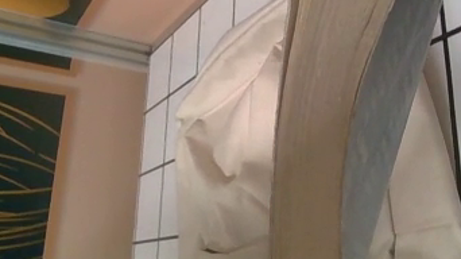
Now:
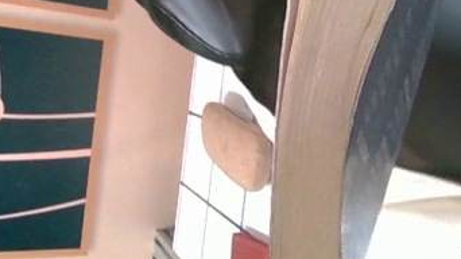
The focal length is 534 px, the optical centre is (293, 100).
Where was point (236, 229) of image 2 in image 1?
out of view
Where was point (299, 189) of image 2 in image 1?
moved
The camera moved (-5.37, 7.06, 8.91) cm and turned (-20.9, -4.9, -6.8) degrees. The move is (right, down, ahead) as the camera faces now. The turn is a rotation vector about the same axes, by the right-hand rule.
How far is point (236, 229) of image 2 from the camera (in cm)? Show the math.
Match in image 1: out of view, so can't triangulate
Estimated depth ≈ 58.2 cm
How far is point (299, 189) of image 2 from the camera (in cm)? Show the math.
Match in image 1: it moved, so can't triangulate
Estimated depth ≈ 6.7 cm
